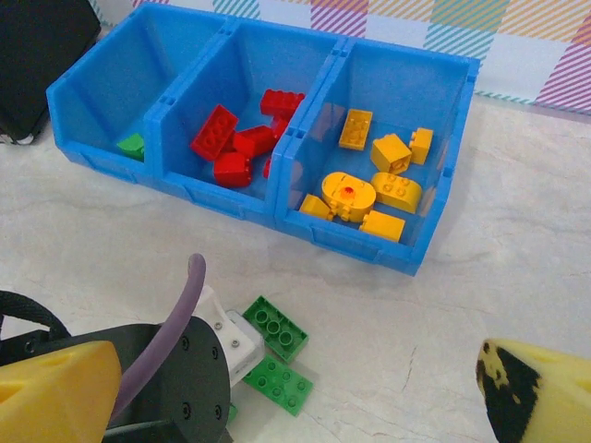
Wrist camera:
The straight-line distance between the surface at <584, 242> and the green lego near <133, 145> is 55.2cm.
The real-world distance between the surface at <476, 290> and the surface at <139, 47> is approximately 54.2cm.
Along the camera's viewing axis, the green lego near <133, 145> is 47.4cm out.
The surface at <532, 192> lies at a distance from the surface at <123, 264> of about 49.7cm.
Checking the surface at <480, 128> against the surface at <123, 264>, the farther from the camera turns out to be the surface at <480, 128>.
